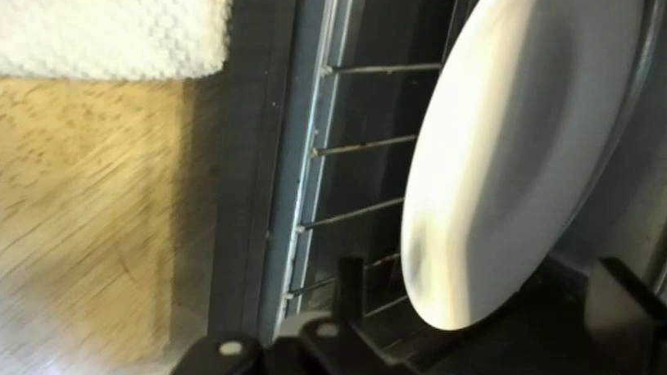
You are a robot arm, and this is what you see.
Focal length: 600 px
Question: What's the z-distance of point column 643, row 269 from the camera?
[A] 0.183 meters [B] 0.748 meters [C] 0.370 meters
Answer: [C]

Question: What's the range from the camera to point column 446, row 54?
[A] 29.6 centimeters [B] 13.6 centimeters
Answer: [A]

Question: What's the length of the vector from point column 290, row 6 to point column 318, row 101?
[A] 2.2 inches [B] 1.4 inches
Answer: [B]

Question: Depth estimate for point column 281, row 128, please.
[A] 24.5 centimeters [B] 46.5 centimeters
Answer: [A]

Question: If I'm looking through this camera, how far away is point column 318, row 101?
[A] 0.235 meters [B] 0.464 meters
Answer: [A]

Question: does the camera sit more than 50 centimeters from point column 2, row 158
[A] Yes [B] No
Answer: [B]

